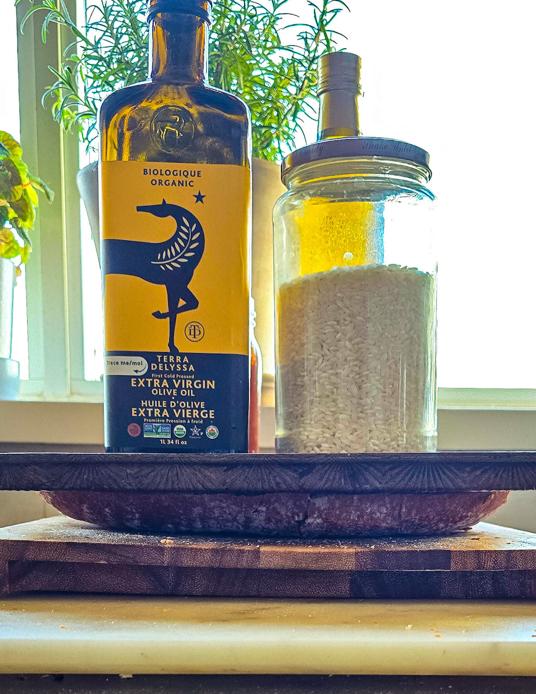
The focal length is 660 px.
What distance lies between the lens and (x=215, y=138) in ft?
1.53

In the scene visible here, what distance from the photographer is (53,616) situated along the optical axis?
1.17 ft

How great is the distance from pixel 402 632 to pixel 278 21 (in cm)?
69

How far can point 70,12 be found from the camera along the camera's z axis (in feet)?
2.86

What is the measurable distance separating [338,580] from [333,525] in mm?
38

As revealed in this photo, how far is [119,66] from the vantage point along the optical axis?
0.70m

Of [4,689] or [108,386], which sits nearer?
[4,689]

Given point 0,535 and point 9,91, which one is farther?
point 9,91

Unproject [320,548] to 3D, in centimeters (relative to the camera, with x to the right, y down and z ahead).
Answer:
(3, 12, 38)

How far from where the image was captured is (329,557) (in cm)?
38

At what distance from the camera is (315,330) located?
0.48 m

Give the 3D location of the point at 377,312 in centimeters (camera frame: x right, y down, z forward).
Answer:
(8, -2, 48)

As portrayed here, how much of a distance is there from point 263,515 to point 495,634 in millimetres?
152

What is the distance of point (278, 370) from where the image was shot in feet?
1.72

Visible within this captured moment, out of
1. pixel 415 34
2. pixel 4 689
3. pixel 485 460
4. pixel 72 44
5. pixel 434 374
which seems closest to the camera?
pixel 4 689

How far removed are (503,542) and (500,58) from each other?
0.76 m

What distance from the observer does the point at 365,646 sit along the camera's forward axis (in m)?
0.31

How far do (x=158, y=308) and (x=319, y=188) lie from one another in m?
0.17

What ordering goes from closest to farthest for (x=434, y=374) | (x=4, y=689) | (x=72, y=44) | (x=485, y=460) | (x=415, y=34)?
(x=4, y=689)
(x=485, y=460)
(x=434, y=374)
(x=72, y=44)
(x=415, y=34)

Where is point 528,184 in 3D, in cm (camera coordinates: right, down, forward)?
(37, -23, 93)

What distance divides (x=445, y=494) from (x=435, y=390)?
0.42 ft

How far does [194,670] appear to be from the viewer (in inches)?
12.1

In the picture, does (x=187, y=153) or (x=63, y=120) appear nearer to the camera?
(x=187, y=153)
